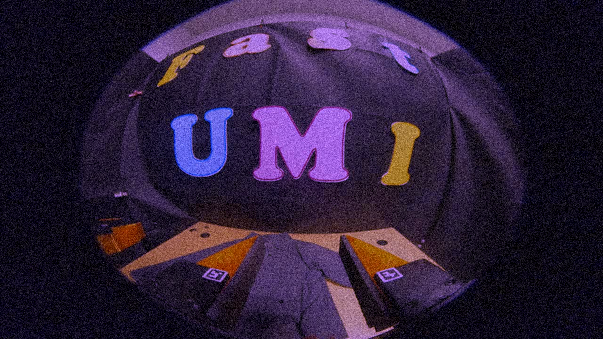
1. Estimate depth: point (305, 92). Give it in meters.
Around 0.476 m.
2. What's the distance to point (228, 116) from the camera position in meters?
Maybe 0.483 m.
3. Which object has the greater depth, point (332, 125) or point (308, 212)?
Probably point (308, 212).
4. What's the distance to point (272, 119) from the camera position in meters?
The camera is 0.494 m from point (272, 119).
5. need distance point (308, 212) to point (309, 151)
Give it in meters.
~0.290 m
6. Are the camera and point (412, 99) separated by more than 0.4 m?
Yes
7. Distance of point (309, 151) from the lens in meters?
Close to 0.525 m.
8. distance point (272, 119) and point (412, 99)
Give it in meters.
Just about 0.635 m.
